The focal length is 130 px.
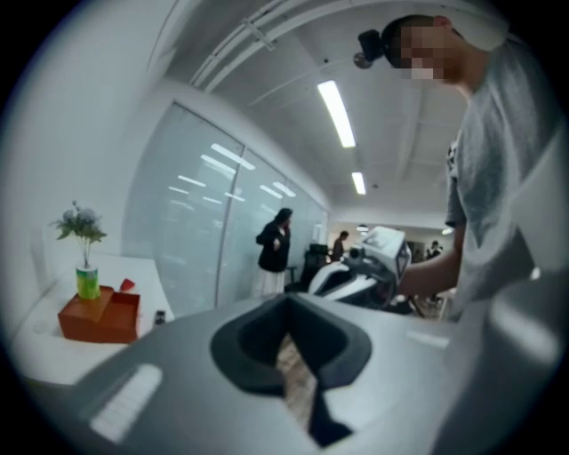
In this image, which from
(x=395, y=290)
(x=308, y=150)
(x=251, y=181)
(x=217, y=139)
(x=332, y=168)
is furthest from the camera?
(x=332, y=168)

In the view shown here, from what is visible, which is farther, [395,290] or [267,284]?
[267,284]

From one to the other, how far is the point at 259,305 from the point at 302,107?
117.67 inches

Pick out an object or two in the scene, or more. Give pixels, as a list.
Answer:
- remote [160, 316]
- distant container [102, 315]

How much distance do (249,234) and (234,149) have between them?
3.983 feet

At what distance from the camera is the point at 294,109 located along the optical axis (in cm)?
203.3

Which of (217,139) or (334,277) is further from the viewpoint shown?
(217,139)

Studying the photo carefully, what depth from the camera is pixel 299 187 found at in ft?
9.65

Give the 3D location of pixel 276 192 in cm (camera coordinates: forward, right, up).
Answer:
(236.7, -15.5, 65.5)

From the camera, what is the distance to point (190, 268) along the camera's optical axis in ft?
4.20

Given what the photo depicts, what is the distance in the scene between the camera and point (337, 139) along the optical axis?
259.9cm

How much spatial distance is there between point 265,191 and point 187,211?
1.23 m

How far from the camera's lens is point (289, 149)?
2543 millimetres

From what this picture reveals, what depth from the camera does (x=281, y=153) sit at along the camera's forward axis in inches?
93.01

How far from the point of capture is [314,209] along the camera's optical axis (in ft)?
12.12

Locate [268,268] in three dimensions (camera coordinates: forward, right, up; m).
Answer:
(1.710, -0.217, -0.528)

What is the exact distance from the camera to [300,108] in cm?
199.9

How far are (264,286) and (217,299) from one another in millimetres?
664
